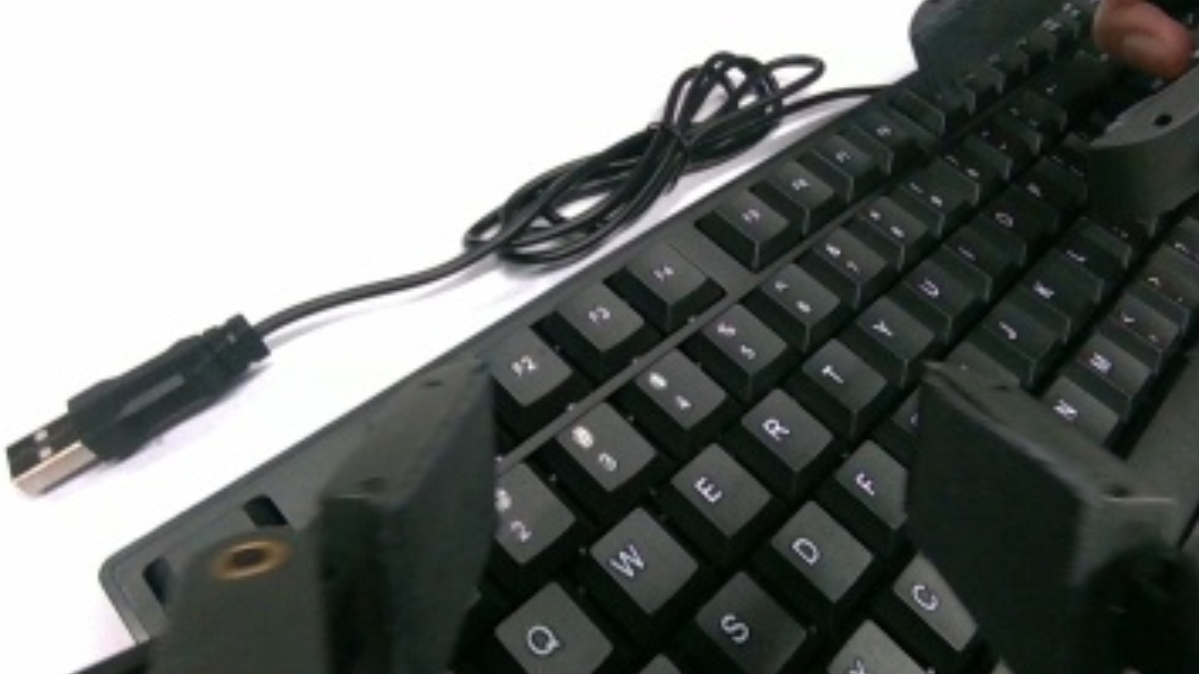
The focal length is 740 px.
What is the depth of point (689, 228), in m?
0.170
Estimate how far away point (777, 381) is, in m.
0.149
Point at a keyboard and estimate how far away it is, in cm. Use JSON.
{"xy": [723, 628], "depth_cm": 11.5}
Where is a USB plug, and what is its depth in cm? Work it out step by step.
Position in the image: (143, 401)
Endpoints: (121, 378), (151, 435)
Span in the image = √((151 - 121)² + (435 - 378)²) = 64 px
Physical span ≈ 1.2 cm
Depth = focal length · physical span / span in the image = 740 · 1.2 / 64 = 13.9 cm
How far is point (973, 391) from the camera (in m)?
0.087
